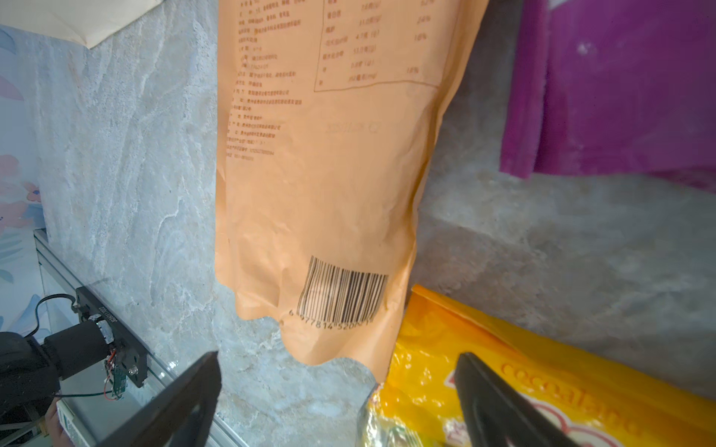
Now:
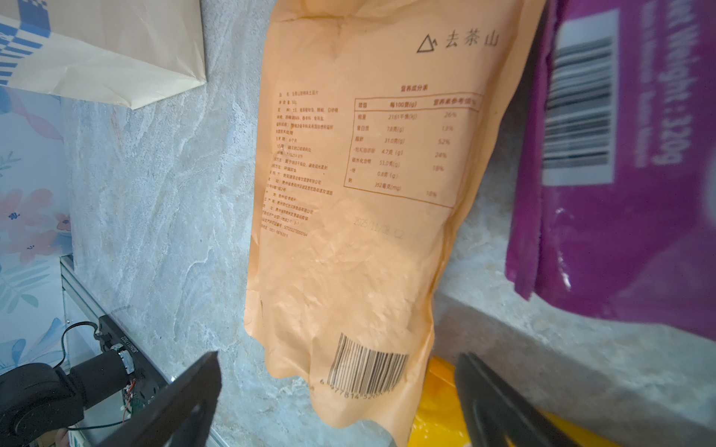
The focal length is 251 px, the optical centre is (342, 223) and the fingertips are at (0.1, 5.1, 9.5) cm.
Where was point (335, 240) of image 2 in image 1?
[304, 154]
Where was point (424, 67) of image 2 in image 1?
out of view
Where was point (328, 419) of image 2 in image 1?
[300, 354]
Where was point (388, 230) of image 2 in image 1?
[362, 127]
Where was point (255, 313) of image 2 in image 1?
[226, 259]
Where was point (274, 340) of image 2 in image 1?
[240, 275]
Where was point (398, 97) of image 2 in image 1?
out of view
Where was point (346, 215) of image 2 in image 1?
[317, 124]
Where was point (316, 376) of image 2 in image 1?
[285, 307]
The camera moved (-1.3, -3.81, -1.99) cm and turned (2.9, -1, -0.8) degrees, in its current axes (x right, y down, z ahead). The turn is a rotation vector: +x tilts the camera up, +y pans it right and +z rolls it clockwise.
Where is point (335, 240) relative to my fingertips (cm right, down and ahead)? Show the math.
Same point in image 1: (304, 154)
Lens distortion: small
Without the rotation = (304, 154) rotated by (-2.9, 1, 0.8) degrees = (310, 167)
Disparity in y = 167 - 240 = -73 px
Pixels from centre = 167 - 223 = -56 px
Depth = (focal length · move down - pixels from centre · move ahead) / disparity = (251 · (-3.81) - (-56) · (-1.99)) / (-73) = (-956.31 - 111.44) / (-73) = -1067.75 / (-73) = 14.6 cm
Right of the camera = (x - centre x) · depth / focal length = (335 - 342) · 14.6 / 251 = -0.4 cm
Down from the camera = (y - centre y) · depth / focal length = (240 - 223) · 14.6 / 251 = 1.0 cm
Offset = (right, down, depth) - fingertips = (-0.4, 1.0, 14.6) - (0.1, 5.1, 9.5) = (-0.5, -4.1, 5.1) cm
Between the fingers? no
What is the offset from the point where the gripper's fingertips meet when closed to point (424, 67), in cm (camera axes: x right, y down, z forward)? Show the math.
Same point in image 1: out of view, so can't triangulate
Depth ≈ 12.7 cm
Right of the camera ≈ 4.2 cm
Down from the camera ≈ -7.4 cm
Offset = (right, down, depth) - fingertips = (4.2, -7.4, 12.7) - (0.1, 5.1, 9.5) = (4.1, -12.5, 3.2) cm
Between the fingers? no
